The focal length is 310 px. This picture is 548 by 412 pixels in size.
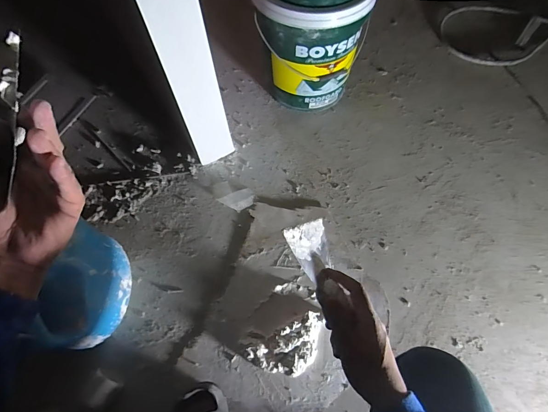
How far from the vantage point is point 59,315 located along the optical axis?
548 millimetres

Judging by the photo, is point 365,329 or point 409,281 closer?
point 365,329

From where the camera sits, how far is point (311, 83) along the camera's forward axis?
88.6 cm

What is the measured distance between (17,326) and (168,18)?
0.512 metres

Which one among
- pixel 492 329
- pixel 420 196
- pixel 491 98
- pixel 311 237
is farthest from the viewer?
pixel 491 98

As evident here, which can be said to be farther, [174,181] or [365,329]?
[174,181]

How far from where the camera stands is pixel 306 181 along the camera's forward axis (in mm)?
883

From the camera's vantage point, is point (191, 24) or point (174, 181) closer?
point (191, 24)

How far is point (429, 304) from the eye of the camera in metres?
0.722

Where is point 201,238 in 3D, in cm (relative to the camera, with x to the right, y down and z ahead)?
(-19.0, 8.5, 81.9)

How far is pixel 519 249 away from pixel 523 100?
0.567 metres

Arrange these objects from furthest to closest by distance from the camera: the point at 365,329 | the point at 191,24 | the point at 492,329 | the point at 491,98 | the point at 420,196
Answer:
the point at 491,98, the point at 420,196, the point at 492,329, the point at 191,24, the point at 365,329

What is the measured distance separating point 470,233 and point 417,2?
981 millimetres

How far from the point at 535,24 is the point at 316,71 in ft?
3.297

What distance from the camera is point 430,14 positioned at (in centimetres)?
119.8

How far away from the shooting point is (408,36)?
1168mm

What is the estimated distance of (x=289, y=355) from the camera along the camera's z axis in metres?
0.667

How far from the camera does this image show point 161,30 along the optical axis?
1.821ft

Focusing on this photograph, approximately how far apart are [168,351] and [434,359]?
0.545 meters

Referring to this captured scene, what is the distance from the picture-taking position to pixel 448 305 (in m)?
0.722

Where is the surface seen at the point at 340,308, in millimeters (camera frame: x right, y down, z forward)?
(78, 121, 361)

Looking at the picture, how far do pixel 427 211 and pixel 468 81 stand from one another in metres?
0.570

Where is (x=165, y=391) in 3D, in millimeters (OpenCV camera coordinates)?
(-227, 390, 656)
